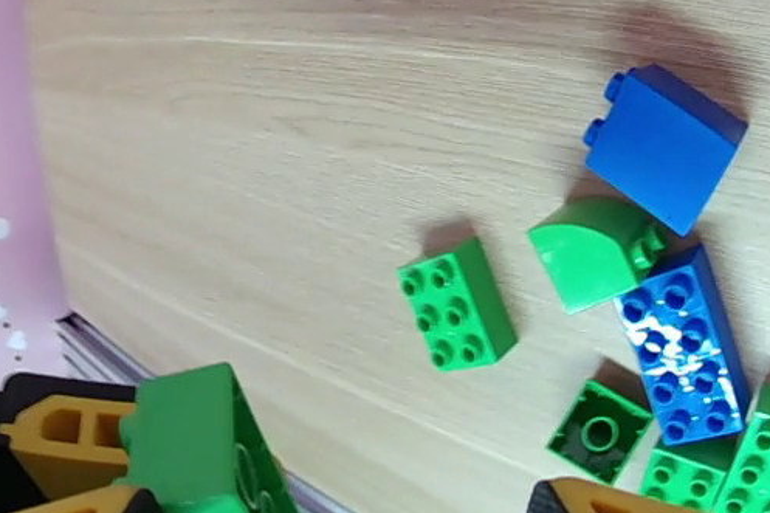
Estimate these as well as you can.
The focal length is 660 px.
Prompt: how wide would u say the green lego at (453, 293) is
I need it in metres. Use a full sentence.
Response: The green lego at (453, 293) has a width of 0.04 metres.

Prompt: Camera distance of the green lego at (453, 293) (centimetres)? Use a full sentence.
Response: Along the camera's viewing axis, the green lego at (453, 293) is 25 centimetres out.

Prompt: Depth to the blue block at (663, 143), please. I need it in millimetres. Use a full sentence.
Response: The blue block at (663, 143) lies at roughly 165 millimetres from the camera.

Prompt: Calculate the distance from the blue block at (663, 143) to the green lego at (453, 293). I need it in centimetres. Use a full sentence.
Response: The estimated distance from the green lego at (453, 293) to the blue block at (663, 143) is 11 centimetres.

